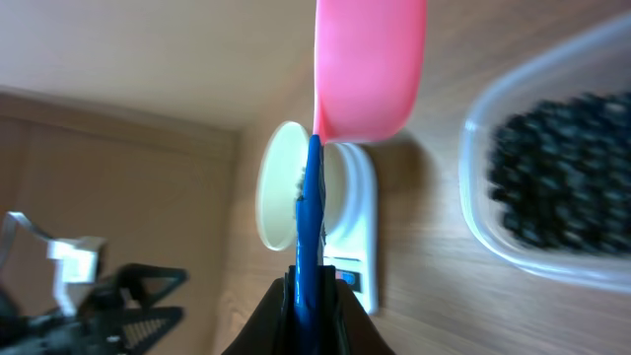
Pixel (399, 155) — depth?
~37.3 centimetres
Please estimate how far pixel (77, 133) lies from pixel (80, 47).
~34.2 centimetres
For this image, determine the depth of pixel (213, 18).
~60.2 centimetres
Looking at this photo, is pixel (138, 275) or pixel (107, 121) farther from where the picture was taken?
pixel (107, 121)
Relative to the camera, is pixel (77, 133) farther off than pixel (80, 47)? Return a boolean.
true
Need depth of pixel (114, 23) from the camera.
~63.2 centimetres
